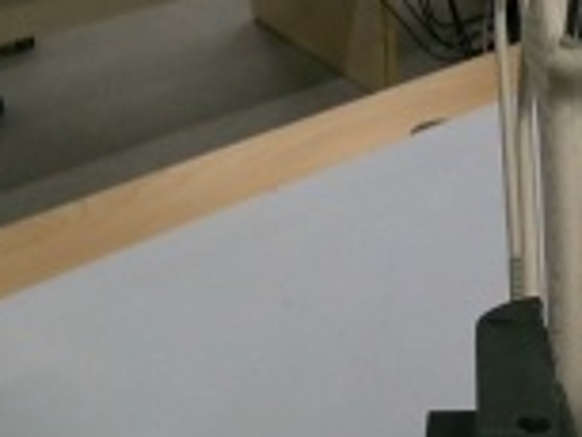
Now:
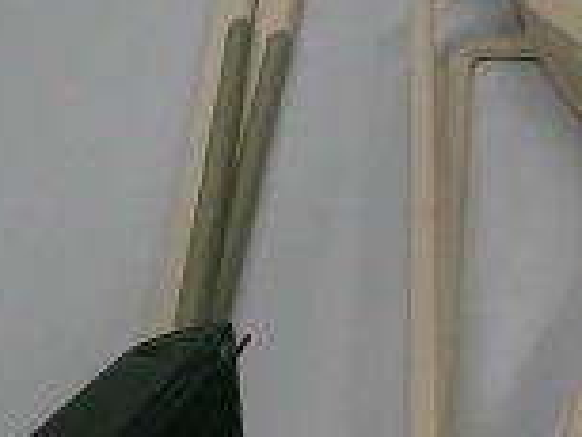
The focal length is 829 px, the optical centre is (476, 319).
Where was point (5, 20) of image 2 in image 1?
[442, 349]
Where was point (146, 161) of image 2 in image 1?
out of view
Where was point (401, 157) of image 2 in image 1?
out of view
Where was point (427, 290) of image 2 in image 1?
out of view
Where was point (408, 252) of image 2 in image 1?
out of view
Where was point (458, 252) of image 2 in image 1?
out of view
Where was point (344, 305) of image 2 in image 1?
out of view
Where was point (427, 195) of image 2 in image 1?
out of view
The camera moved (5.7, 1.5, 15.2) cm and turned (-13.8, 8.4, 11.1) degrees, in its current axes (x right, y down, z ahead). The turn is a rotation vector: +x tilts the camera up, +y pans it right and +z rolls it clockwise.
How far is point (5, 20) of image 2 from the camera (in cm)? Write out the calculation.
Match in image 1: (442, 349)
Lens distortion: small
Without the rotation = (442, 349) rotated by (13.8, -8.4, -11.1) degrees = (304, 165)
Disparity in x = 304 − 5 = 299 px
Pixels from centre = 304 − 476 = -172 px
Depth = (focal length × move right − pixels from centre × move ahead) ÷ disparity = (829 × 5.7 − (-172) × 15.2) ÷ 299 = (4725.3 − (-2614.4)) ÷ 299 = 7339.7 ÷ 299 = 24.5 cm
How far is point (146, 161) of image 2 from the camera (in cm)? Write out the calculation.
Match in image 1: out of view, so can't triangulate
Depth ≈ 21.1 cm
